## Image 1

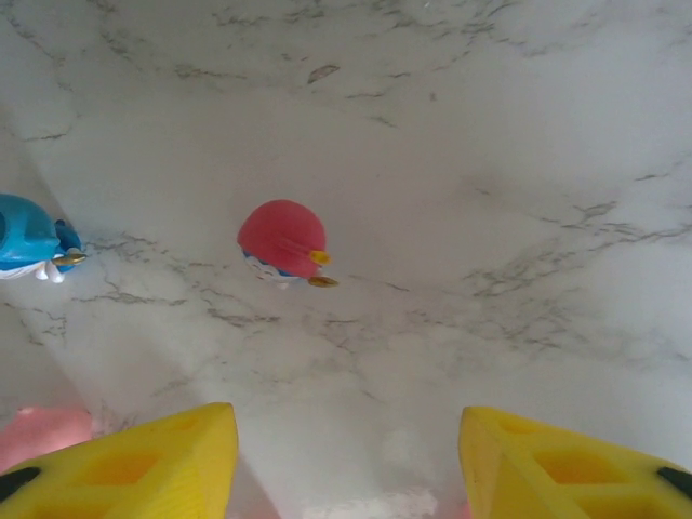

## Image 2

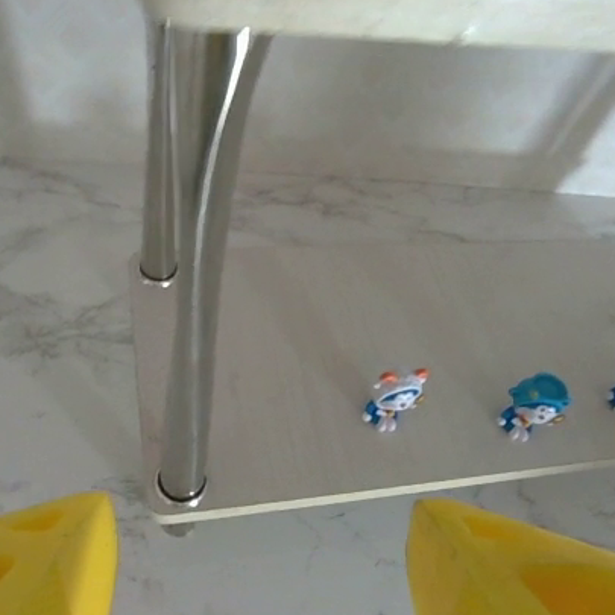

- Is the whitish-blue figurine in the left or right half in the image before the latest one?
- left
